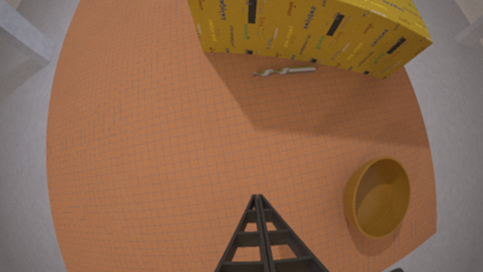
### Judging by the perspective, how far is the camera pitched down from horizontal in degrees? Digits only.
79

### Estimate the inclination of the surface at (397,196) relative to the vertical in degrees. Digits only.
14

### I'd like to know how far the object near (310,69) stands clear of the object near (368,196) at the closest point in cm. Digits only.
10.3

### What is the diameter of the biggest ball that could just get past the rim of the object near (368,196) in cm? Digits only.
7.1

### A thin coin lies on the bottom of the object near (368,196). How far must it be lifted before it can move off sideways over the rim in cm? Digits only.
2.5

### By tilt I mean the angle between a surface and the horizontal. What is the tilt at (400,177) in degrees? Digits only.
82

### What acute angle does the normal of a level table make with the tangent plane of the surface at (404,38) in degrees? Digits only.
0

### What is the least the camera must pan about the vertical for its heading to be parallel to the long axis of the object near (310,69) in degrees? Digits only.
82

